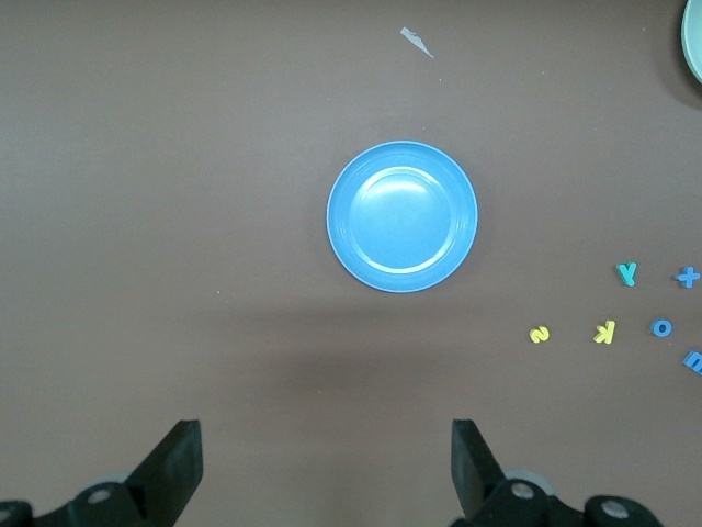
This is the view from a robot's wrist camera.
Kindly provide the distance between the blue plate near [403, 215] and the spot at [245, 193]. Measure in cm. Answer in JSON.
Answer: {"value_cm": 21.5}
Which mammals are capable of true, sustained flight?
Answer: Bats
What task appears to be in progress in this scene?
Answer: The task is not certain, but it may involve picking up or arranging objects on a flat surface.
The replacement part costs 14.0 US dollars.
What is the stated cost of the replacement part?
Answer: The replacement part costs 14.0 US dollars.
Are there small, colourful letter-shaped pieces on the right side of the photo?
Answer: Yes, there are several small letter-shaped pieces on the right side.
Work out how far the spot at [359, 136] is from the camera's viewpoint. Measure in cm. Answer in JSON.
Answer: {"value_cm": 56.5}
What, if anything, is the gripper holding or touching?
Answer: Nothing; the gripper appears empty.
